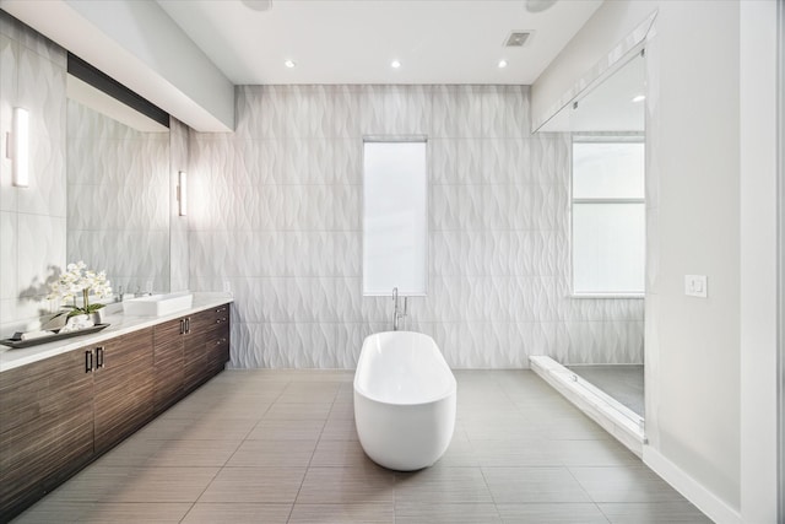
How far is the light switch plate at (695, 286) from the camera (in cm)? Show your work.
Edges: (684, 286), (707, 286)
True size ≈ 12.8 cm
Apparent size = 707 - 684 = 23 px
Focal length ≈ 370 px
Depth = focal length · true size / apparent size = 370 · 12.8 / 23 = 205.9 cm
